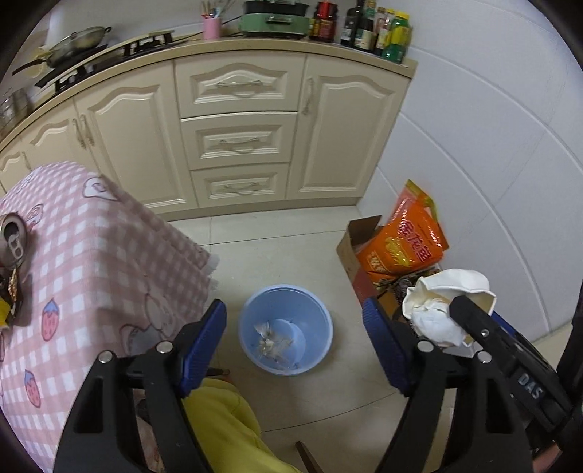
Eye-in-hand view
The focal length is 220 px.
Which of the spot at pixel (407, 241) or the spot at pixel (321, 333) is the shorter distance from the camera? spot at pixel (321, 333)
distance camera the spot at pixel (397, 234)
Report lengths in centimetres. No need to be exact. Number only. 75
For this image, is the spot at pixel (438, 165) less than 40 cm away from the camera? Nope.
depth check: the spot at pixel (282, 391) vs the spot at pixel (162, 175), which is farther spot at pixel (162, 175)
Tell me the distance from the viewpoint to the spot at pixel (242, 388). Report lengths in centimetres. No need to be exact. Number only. 65
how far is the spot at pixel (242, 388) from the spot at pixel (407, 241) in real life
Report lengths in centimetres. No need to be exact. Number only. 78
